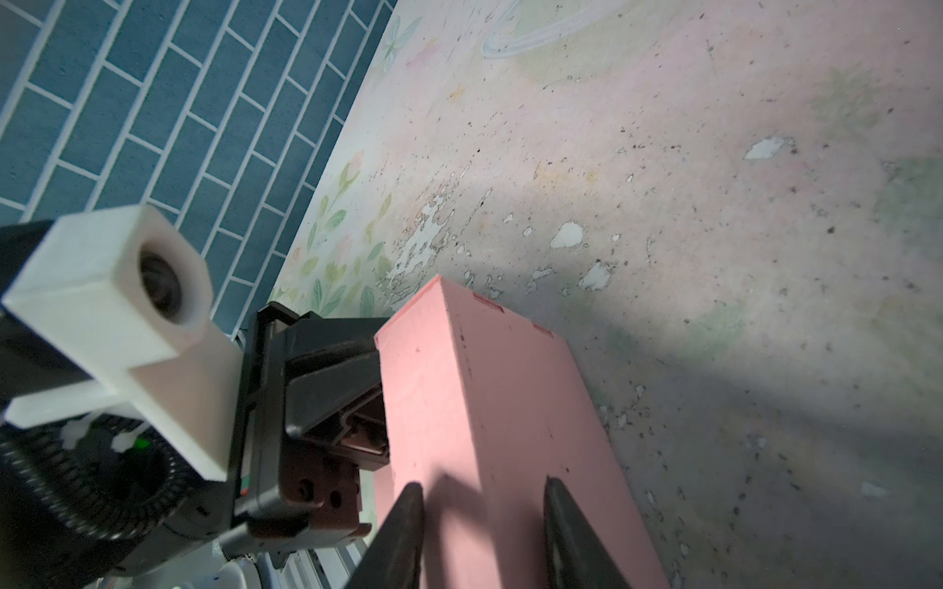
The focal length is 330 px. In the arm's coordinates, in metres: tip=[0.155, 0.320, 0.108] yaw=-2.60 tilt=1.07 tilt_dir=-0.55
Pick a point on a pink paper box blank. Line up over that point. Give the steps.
Pink paper box blank: at (492, 422)
Spot straight below the gripper: (476, 498)
Error right in the picture ≈ 0.005 m
Error up in the picture ≈ 0.019 m
Picture right, in the arm's axes = (cos(yaw), sin(yaw)) = (cos(-2.60), sin(-2.60)) = (-0.857, -0.516)
Picture up, in the arm's axes = (-sin(yaw), cos(yaw)) = (0.516, -0.857)
Move = error right * picture right + error up * picture up = 0.005 * (-0.857, -0.516) + 0.019 * (0.516, -0.857) = (0.006, -0.019) m
Goal = tip + move = (0.155, 0.320) + (0.006, -0.019) = (0.161, 0.301) m
Distance to move = sqrt(0.006^2 + (-0.019)^2) = 0.01992 m
Already lined up (within 0.02 m)? 0.01992 < 0.02, so yes
